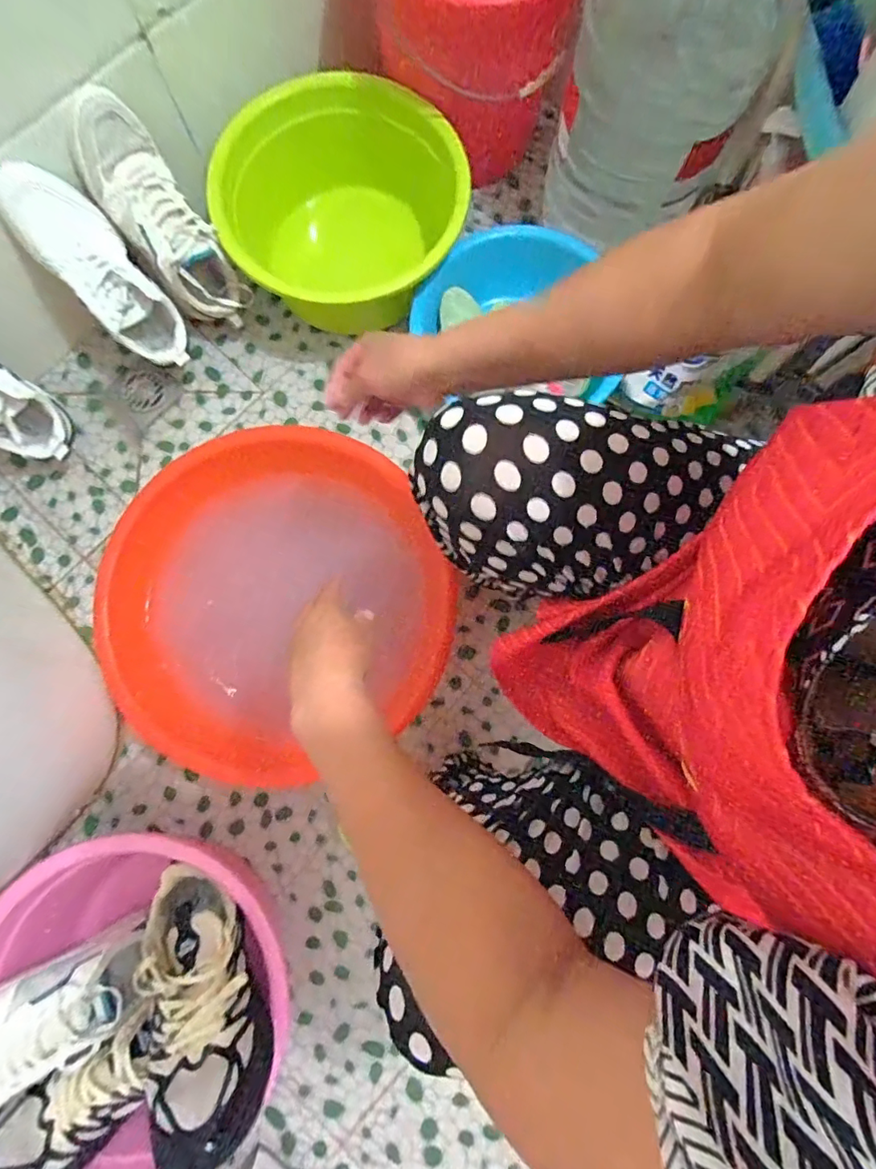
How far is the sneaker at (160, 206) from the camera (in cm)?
75.3
